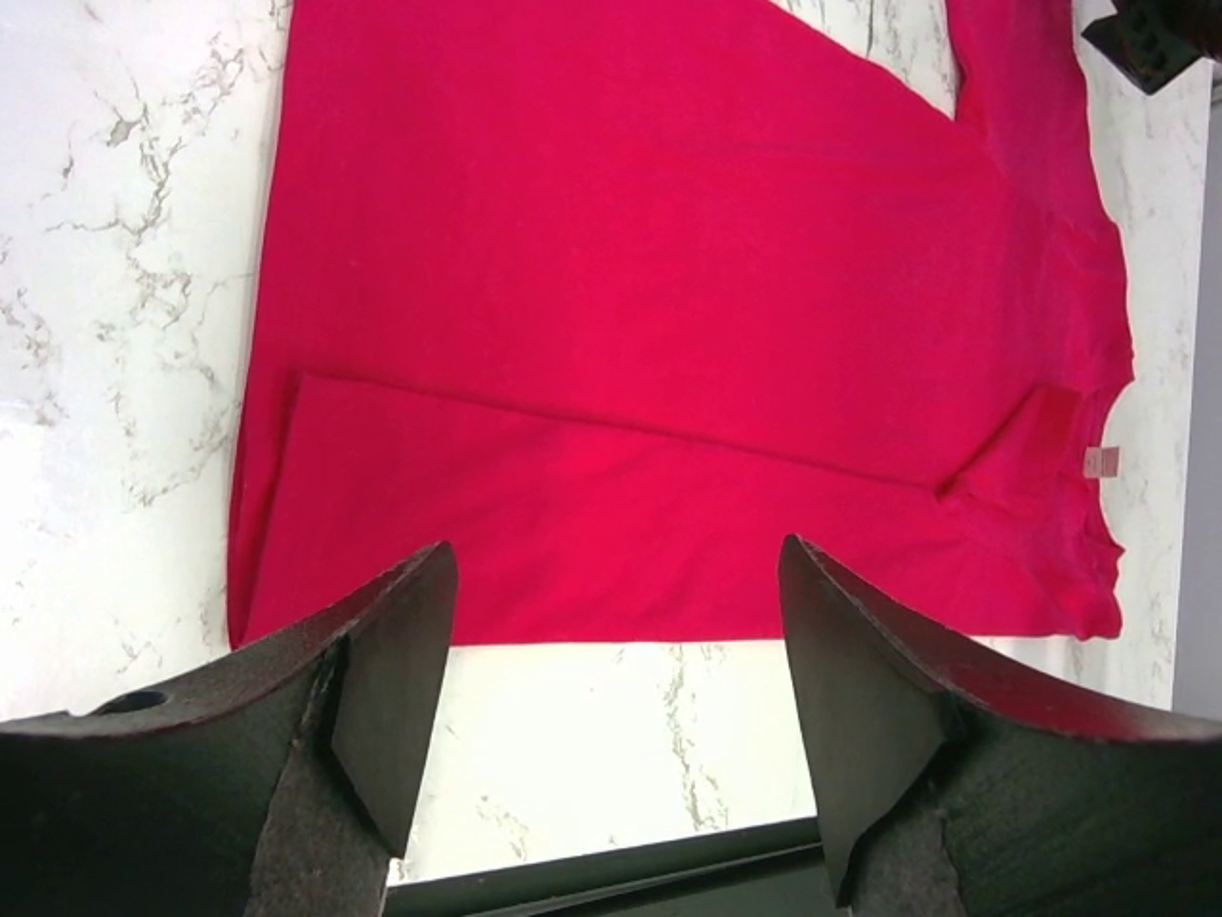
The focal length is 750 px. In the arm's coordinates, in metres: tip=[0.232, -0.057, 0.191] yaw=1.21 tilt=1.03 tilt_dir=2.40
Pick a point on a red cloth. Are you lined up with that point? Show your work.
Red cloth: pixel (642, 291)
Going straight down, the gripper lands at: (381, 524)
Error right in the image ≈ 0.127 m
Error up in the image ≈ 0.113 m
Image right, in the arm's axes = (cos(yaw), sin(yaw)) = (cos(1.21), sin(1.21)) = (0.353, 0.936)
Image up, in the arm's axes = (-sin(yaw), cos(yaw)) = (-0.936, 0.353)
Move = error right × image right + error up × image up = 0.127 × (0.353, 0.936) + 0.113 × (-0.936, 0.353) = (-0.061, 0.159) m
New position = tip + move = (0.232, -0.057) + (-0.061, 0.159) = (0.171, 0.102) m
Length of the move = √((-0.061)² + 0.159²) = 0.170 m
Lined up (within 0.02 m)? 0.170 ≥ 0.02, so no
